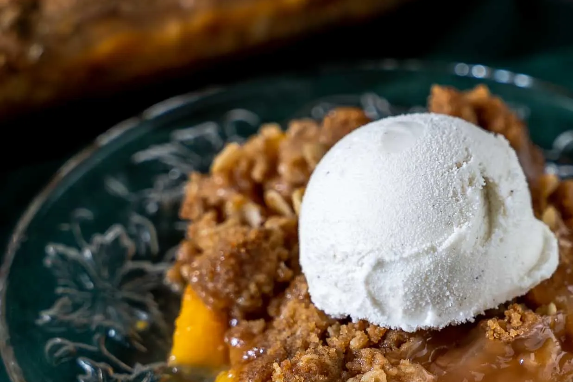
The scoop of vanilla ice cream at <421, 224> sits 33.8 cm from the camera.
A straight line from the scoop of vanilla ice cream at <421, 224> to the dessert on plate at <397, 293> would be 1.7 cm long.
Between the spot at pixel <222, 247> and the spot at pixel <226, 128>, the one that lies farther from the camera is the spot at pixel <226, 128>.
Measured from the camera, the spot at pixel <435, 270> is 33.7 cm away.
